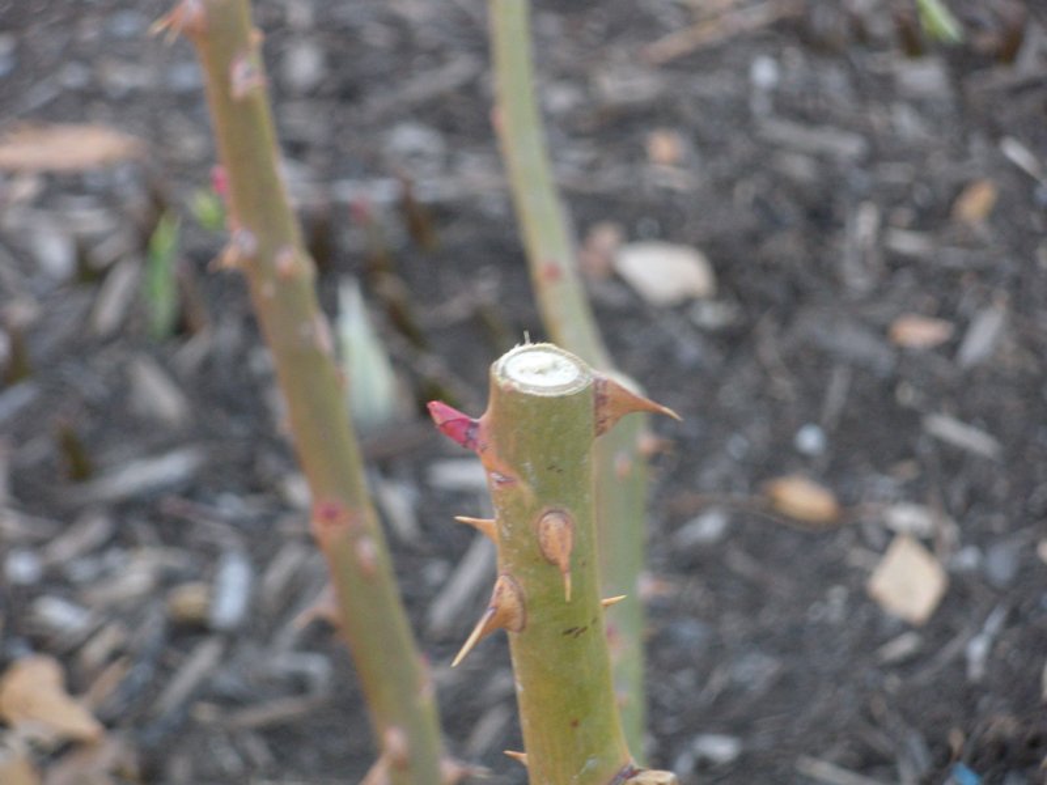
- Distance from the freshly cut cane end near (542, 370) to the dry leaf near (665, 271)? In centimetres, please. Round it.
- 27 cm
- Give an estimate of the overall length of the dry leaf near (665, 271). In centimetres, please. Round it.
- 3 cm
- Camera-to-freshly cut cane end near (542, 370) range? In centimetres, please. Round it.
- 28 cm
